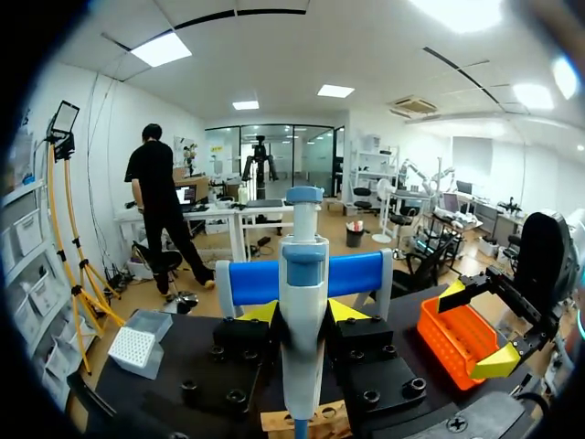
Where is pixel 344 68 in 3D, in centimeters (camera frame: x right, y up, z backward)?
(61.5, 230.1, -201.8)

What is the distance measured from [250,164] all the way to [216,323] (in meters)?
2.87

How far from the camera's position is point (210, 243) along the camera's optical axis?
2.79m

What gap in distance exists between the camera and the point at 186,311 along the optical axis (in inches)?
54.52

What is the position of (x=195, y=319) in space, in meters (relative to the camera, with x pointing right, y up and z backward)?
(-0.312, -0.268, -0.465)

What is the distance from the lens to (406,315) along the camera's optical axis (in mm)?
497

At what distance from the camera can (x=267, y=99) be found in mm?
3582

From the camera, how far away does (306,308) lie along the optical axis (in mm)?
80

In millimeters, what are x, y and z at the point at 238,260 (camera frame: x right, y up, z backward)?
(-635, -317, -1871)

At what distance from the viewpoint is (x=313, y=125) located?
5.27 metres

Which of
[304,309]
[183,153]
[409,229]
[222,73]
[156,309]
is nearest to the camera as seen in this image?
[304,309]

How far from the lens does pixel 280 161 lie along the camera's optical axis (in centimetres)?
555.4

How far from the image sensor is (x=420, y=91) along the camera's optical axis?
2.17 meters

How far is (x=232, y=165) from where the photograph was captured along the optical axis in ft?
17.77

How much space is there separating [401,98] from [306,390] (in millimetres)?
4222

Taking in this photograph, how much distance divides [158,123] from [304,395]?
4.09m

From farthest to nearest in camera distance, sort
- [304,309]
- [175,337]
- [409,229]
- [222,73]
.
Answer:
1. [409,229]
2. [222,73]
3. [175,337]
4. [304,309]

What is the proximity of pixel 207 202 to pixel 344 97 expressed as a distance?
351.9 centimetres

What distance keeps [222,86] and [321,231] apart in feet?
10.51

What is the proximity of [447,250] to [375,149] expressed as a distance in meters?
3.05

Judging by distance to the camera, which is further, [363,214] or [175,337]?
[363,214]

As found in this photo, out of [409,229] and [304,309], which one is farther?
[409,229]

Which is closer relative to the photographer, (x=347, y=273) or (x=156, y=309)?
(x=347, y=273)
